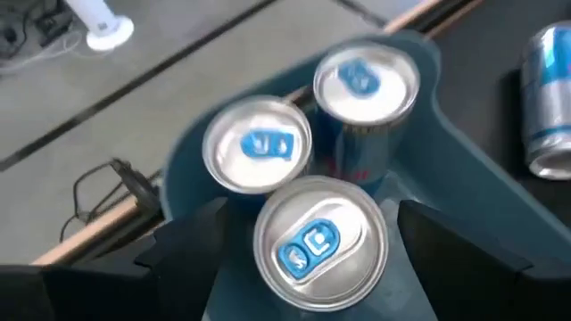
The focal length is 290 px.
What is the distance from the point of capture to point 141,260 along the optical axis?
61 millimetres

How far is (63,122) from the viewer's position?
1496 mm

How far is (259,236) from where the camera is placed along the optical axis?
0.388ft

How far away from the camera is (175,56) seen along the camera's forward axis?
1.634 m

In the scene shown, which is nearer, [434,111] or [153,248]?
[153,248]

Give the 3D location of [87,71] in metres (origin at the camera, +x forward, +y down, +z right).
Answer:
(1.666, -0.535, -1.168)

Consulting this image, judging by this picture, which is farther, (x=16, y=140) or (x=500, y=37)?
(x=16, y=140)

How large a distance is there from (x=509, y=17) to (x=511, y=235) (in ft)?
0.986

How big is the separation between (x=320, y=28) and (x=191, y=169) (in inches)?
64.81

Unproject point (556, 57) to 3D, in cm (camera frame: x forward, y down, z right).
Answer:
(25.7, -9.5, 24.1)

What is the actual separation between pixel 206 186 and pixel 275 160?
2.23 inches

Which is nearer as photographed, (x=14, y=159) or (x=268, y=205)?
(x=268, y=205)

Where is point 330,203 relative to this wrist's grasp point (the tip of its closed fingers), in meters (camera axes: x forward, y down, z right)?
(0.011, -0.002, 0.008)

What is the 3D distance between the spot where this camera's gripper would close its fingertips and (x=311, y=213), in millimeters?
11

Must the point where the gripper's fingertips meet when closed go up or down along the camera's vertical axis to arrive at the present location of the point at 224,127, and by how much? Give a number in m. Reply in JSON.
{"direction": "up", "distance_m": 0.038}

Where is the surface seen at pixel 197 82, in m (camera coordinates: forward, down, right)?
(1.518, -0.427, -0.477)

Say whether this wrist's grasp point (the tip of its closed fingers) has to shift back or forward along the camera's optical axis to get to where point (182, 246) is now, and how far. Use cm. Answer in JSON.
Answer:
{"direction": "back", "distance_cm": 3.9}

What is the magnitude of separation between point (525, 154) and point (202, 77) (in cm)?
151.4

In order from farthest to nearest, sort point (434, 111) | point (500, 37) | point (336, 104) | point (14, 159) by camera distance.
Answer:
1. point (14, 159)
2. point (500, 37)
3. point (434, 111)
4. point (336, 104)

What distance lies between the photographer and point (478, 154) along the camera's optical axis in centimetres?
19.3

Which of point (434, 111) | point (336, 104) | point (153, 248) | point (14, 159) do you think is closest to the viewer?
point (153, 248)

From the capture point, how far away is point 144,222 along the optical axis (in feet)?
0.853

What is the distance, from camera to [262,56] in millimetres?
1553

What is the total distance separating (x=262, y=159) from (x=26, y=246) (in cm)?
154.1

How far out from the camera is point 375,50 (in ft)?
0.523

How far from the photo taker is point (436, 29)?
1.162ft

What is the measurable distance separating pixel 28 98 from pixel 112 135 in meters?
0.677
